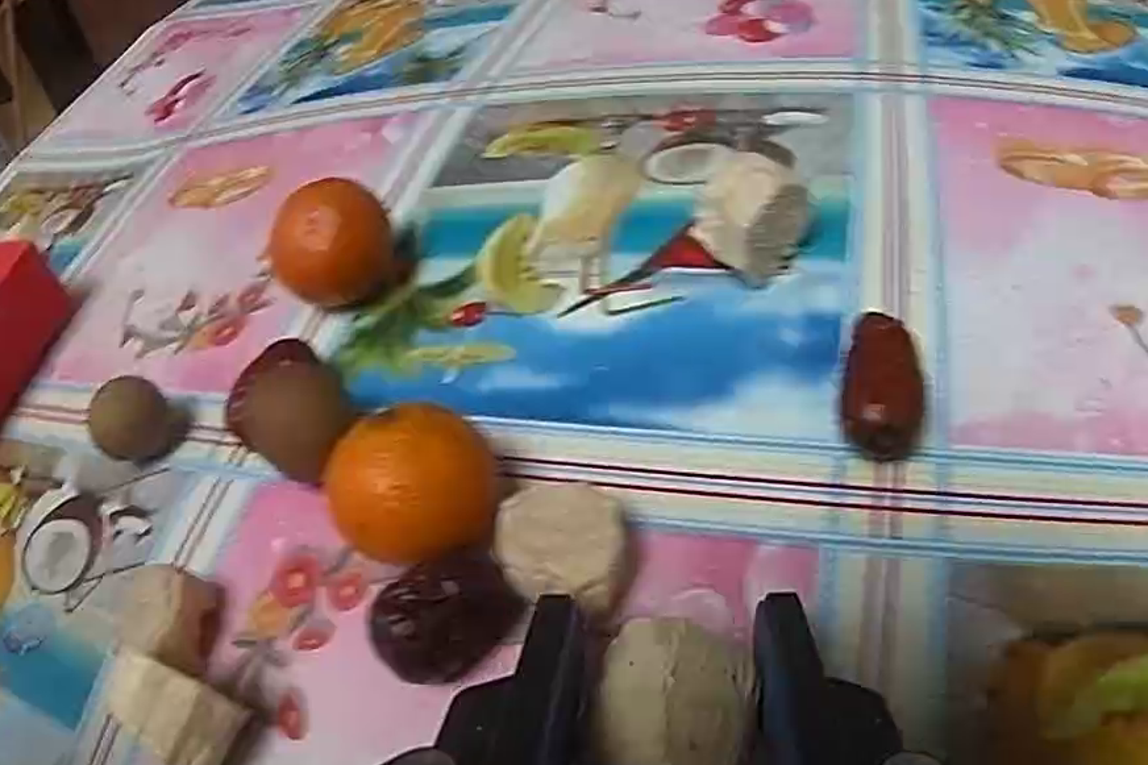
A bar sliding in from the right side of the image would reach which one last, the dark red wrinkled date seen at (443, 618) or the smaller brown round fruit seen at (129, 416)?
1. the smaller brown round fruit
2. the dark red wrinkled date
-> 1.
Which side edge of the image does the dark red wrinkled date seen at (443, 618) manage to be nearer to than the lone oblong red date seen at (880, 383), right or left?
1. right
2. left
-> 2.
If the photo is revealed on screen with an upward wipe, which of the dark red wrinkled date seen at (443, 618) or the orange tangerine seen at (410, 479) shows up first?
1. the orange tangerine
2. the dark red wrinkled date
-> 2.
If the picture were rotated 90 degrees to the left, would the lone oblong red date seen at (880, 383) sit above or below the brown kiwi-like fruit seen at (294, 410)?
1. above
2. below
-> 1.
Suppose a robot must pull the brown kiwi-like fruit seen at (294, 410), not push it, so it ends up further off-centre in the image. Which side of the brown kiwi-like fruit seen at (294, 410) should the gripper hold, right or left?
1. right
2. left
-> 2.
A point one quarter of the way from the smaller brown round fruit seen at (129, 416) toward the orange tangerine seen at (410, 479) lies on which side of the smaller brown round fruit seen at (129, 416), left or right?
1. right
2. left
-> 1.
